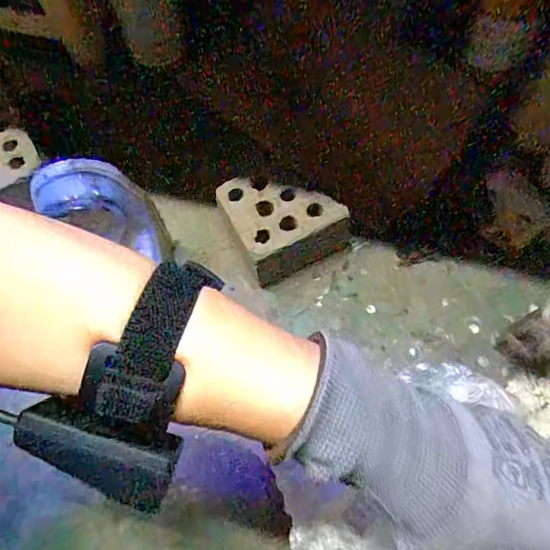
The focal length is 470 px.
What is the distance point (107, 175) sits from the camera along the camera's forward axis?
42.0 centimetres

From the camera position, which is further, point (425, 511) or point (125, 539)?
point (125, 539)

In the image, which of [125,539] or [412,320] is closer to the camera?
[125,539]

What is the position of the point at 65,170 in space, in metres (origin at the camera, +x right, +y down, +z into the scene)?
(-0.180, -0.089, 0.404)

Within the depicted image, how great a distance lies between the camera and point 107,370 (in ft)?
0.571

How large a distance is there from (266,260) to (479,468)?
335mm

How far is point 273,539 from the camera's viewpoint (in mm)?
459

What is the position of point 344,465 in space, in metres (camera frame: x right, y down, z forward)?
(0.027, 0.073, 0.181)

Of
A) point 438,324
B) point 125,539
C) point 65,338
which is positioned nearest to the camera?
point 65,338

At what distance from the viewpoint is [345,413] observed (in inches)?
7.20

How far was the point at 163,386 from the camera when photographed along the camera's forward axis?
17.9 cm

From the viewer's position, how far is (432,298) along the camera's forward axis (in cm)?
55.2

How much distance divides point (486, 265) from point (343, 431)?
1.437 ft

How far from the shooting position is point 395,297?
55.6 centimetres

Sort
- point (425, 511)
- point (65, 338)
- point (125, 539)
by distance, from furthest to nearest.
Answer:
point (125, 539), point (425, 511), point (65, 338)

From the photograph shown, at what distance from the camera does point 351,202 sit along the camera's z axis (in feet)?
1.797

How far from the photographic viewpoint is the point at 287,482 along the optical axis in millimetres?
475

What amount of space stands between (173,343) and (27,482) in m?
0.426

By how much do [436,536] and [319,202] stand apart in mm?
373

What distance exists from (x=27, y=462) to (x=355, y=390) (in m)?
0.454

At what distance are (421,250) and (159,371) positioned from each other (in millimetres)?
451

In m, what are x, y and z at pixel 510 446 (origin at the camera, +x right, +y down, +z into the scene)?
(0.102, 0.075, 0.204)

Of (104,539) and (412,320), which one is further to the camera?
(412,320)
